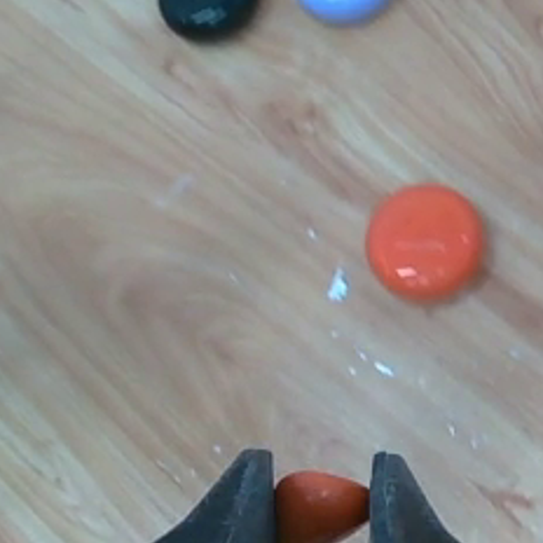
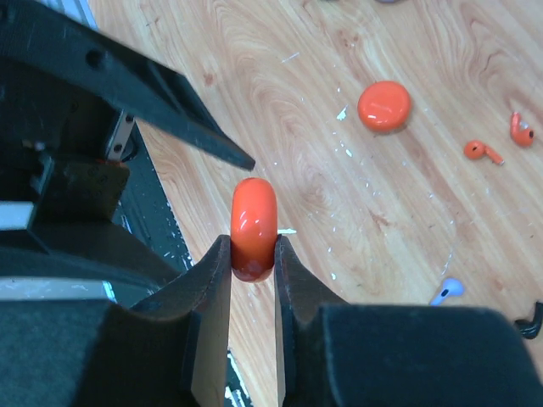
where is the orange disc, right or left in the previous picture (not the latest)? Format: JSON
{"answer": "right"}

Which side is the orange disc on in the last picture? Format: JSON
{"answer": "right"}

